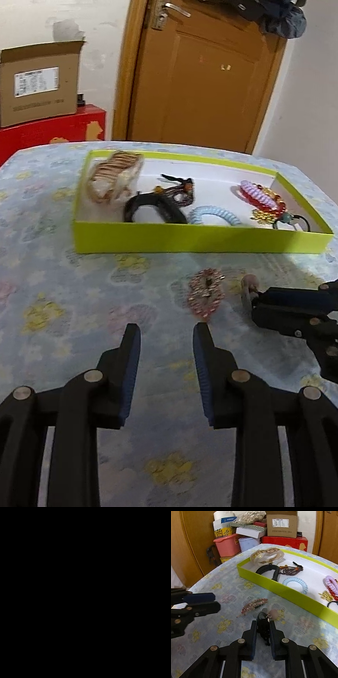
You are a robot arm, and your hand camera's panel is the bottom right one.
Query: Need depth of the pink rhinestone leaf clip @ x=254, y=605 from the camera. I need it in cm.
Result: That's 16 cm.
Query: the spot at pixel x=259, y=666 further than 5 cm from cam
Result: Yes
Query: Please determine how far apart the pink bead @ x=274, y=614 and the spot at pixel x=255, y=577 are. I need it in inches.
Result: Estimated: 3 in.
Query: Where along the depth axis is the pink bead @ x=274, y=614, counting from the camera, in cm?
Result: That's 14 cm.
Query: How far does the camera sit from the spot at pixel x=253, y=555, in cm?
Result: The camera is 22 cm from the spot at pixel x=253, y=555.
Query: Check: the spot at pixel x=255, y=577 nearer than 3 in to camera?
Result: No
